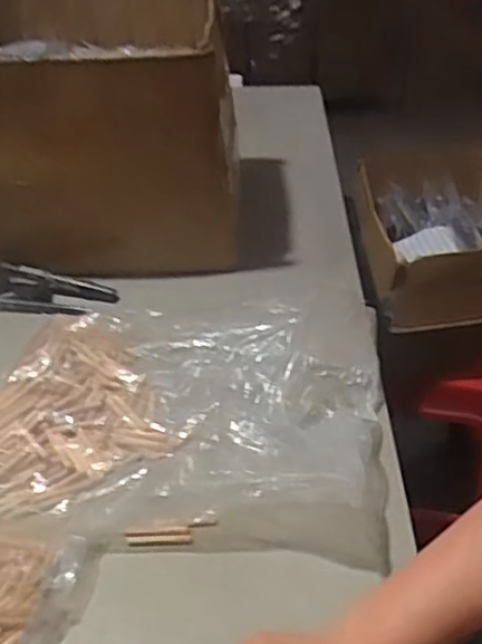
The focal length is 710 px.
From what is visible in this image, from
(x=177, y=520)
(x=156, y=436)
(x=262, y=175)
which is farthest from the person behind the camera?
(x=262, y=175)

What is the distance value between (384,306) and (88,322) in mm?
514

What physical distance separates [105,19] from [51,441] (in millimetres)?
697

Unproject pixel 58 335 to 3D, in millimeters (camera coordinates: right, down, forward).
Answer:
(-185, 15, 733)

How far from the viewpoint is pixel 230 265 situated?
874 millimetres

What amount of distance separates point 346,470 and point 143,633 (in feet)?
0.61

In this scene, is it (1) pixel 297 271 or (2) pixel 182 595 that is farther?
(1) pixel 297 271

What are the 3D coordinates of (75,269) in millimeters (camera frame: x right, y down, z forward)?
(-202, -62, 890)

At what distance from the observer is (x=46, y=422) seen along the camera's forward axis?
62.7 cm

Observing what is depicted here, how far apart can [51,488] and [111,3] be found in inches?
29.17

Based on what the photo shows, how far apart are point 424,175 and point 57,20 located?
711 mm

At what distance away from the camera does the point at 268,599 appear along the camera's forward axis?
0.50 metres

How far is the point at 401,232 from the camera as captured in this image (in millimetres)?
1218

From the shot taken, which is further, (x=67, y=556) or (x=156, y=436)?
(x=156, y=436)

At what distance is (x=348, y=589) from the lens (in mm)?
503

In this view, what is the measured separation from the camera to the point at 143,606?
1.660ft

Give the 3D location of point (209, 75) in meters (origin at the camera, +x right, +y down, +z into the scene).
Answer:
(-0.031, -0.251, 0.757)

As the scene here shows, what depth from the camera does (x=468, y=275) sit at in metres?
1.02

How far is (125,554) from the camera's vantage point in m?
0.54

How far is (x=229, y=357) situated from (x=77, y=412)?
0.486 ft

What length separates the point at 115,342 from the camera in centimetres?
71.8

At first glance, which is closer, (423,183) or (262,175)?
(262,175)

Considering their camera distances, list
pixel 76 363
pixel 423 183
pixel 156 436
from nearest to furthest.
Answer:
1. pixel 156 436
2. pixel 76 363
3. pixel 423 183
